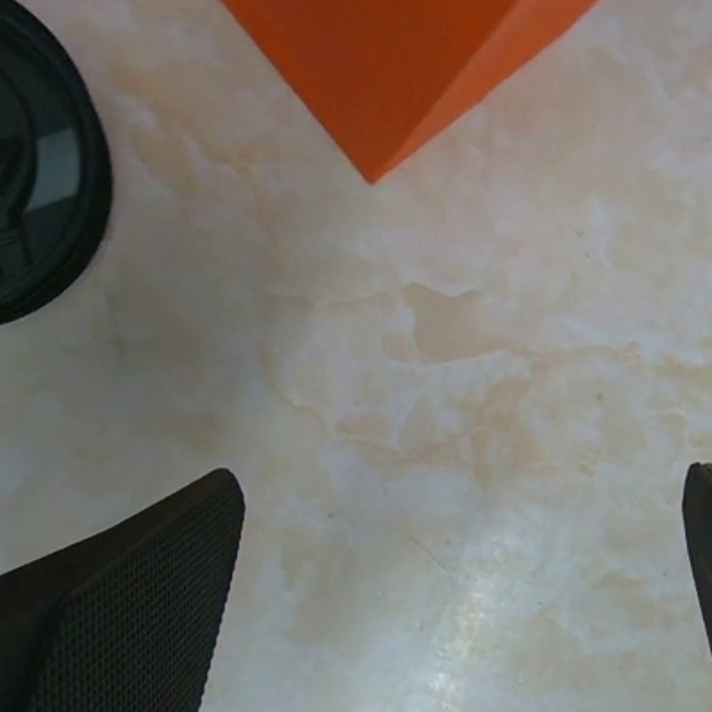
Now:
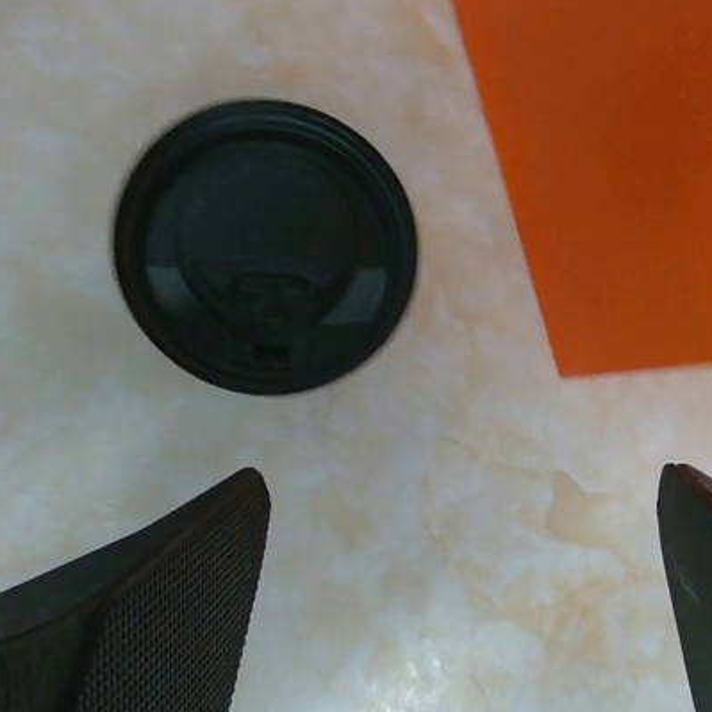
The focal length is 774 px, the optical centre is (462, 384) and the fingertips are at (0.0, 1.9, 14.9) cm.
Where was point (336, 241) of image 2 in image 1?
out of view
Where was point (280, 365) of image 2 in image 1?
out of view
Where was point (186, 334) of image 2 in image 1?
out of view
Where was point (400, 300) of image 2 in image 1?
[99, 153]
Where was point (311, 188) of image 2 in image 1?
out of view
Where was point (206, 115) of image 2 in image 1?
out of view
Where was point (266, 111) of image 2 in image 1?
out of view
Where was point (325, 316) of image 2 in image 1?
[25, 206]
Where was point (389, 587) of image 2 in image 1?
[272, 479]
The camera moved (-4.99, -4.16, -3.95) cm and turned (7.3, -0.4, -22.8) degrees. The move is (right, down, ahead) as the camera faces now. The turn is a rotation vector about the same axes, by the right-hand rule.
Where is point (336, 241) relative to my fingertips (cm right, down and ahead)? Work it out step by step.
Same point in image 1: out of view, so can't triangulate
Depth ≈ 25.6 cm
Right of the camera = (x - centre x) * depth / focal length = (336 - 462) * 25.6 / 774 = -4.2 cm
Down from the camera = (y - centre y) * depth / focal length = (241 - 384) * 25.6 / 774 = -4.7 cm
Offset = (right, down, depth) - fingertips = (-4.2, -4.7, 25.6) - (0.0, 1.9, 14.9) = (-4.2, -6.6, 10.7) cm
Between the fingers? no
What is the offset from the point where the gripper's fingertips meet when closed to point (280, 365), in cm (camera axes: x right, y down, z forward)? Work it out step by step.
Same point in image 1: out of view, so can't triangulate
Depth ≈ 24.7 cm
Right of the camera = (x - centre x) * depth / focal length = (280 - 462) * 24.7 / 774 = -5.8 cm
Down from the camera = (y - centre y) * depth / focal length = (365 - 384) * 24.7 / 774 = -0.6 cm
Offset = (right, down, depth) - fingertips = (-5.8, -0.6, 24.7) - (0.0, 1.9, 14.9) = (-5.8, -2.5, 9.8) cm
Between the fingers? no
